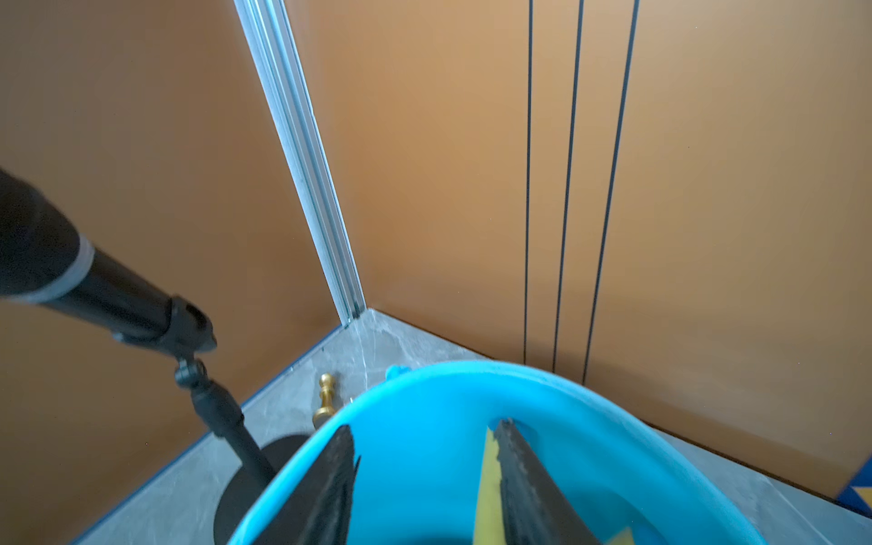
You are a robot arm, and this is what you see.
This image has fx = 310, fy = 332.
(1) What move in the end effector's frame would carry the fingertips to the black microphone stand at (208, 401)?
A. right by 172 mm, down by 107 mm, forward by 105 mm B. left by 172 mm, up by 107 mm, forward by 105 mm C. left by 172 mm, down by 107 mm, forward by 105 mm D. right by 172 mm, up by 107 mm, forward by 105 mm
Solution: C
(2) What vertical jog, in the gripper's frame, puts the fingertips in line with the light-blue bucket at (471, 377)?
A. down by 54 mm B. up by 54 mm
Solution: A
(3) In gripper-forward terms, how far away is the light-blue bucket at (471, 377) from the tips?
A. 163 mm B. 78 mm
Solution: B
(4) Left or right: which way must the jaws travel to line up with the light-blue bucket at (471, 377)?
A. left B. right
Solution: B
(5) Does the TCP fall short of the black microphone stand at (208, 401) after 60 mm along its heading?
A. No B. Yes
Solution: B
